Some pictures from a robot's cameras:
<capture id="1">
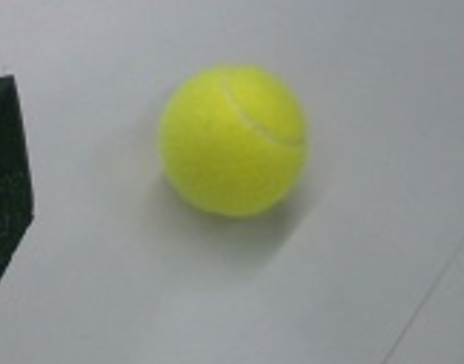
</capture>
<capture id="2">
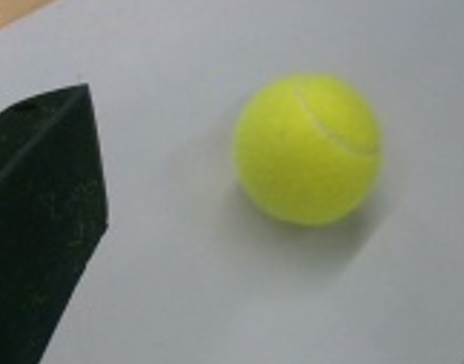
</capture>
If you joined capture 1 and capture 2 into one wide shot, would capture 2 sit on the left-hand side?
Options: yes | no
yes
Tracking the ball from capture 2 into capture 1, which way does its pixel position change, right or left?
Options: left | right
left
